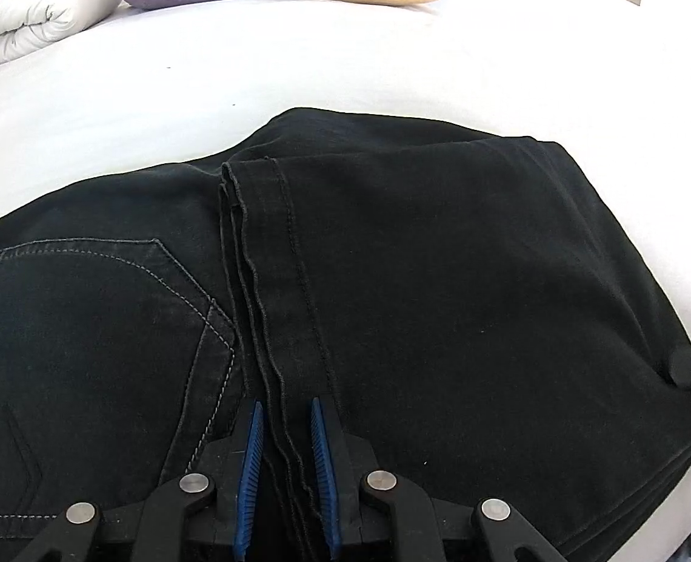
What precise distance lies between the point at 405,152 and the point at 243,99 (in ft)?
0.64

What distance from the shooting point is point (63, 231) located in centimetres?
17.2

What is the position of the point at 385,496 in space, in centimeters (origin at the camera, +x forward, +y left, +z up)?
(7.1, -1.0, -4.5)

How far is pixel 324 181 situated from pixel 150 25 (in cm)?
78.2

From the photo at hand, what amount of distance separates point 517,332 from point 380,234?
3.29 inches

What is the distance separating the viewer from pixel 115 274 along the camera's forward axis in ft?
0.52

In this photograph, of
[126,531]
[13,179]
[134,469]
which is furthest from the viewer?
[13,179]

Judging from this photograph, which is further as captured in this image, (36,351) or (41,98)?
(41,98)

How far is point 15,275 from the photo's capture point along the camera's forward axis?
150mm

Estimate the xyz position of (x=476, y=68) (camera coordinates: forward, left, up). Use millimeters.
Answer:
(552, -236, 366)

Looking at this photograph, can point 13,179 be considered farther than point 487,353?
Yes

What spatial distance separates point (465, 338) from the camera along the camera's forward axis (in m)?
0.16

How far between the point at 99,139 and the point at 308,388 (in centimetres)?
29.5

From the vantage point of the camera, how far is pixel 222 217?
0.18m

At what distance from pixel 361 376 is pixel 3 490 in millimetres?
163

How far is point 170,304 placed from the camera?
0.15 meters

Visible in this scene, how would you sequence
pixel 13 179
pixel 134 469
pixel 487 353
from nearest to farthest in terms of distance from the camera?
pixel 134 469 < pixel 487 353 < pixel 13 179

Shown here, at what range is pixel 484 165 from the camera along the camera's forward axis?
0.23 metres

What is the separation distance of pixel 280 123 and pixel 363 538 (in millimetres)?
264

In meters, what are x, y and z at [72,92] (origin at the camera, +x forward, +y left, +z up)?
(0.356, 0.343, 0.262)

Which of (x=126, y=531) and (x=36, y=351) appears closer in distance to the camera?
(x=126, y=531)

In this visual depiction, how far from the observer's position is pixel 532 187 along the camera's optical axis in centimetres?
22.8

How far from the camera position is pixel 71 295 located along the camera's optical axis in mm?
149
